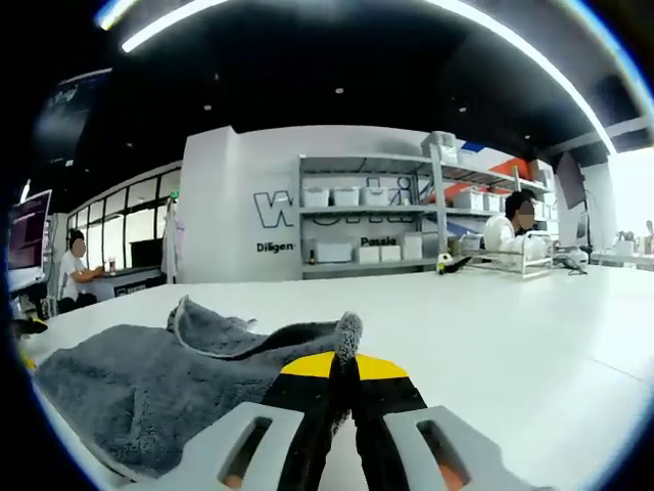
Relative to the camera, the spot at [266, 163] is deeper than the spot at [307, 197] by 1.2 feet.
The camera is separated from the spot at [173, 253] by 6.6 feet.
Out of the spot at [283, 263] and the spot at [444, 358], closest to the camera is the spot at [444, 358].
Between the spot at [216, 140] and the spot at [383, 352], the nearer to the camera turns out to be the spot at [383, 352].
